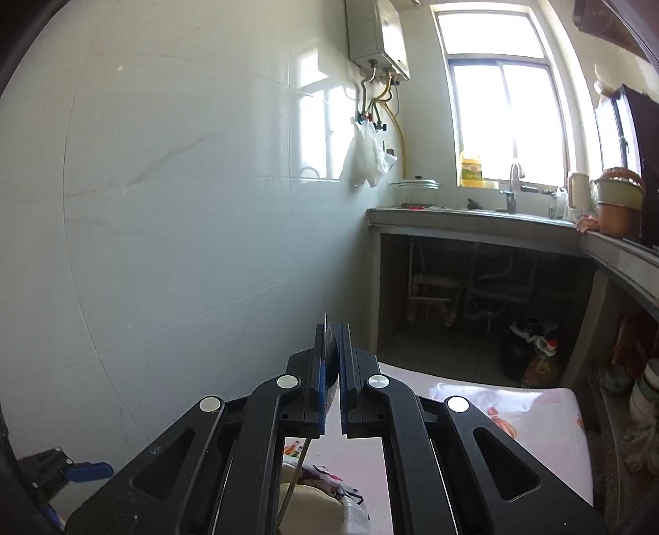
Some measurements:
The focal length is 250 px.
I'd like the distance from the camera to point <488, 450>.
About 48 mm from the camera.
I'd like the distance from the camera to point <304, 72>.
About 642 mm from the camera.
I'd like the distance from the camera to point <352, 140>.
About 931 mm from the camera.
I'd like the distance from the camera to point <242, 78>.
About 477 mm from the camera.
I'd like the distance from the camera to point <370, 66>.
About 859 mm from the camera.
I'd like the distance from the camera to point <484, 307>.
About 1204 mm from the camera.
